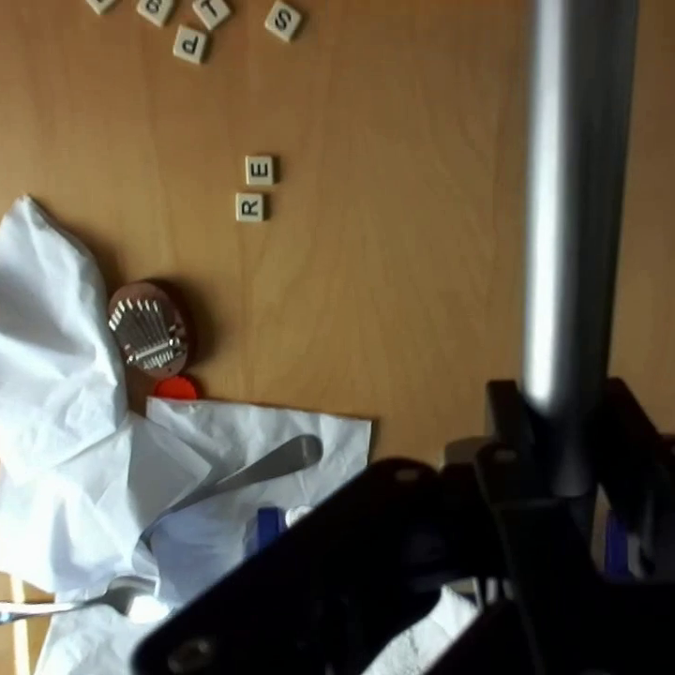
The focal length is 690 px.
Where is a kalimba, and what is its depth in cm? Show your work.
Position in the image: (149, 327)
Endpoints: (131, 285), (169, 378)
Span in the image = sqrt((169 - 131)^2 + (378 - 285)^2) = 100 px
Physical span: about 6.9 cm
Depth = focal length * physical span / span in the image = 690 * 6.9 / 100 = 47.6 cm
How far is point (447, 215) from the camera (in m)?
0.476
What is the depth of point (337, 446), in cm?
51.1
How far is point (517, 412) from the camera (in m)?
0.149
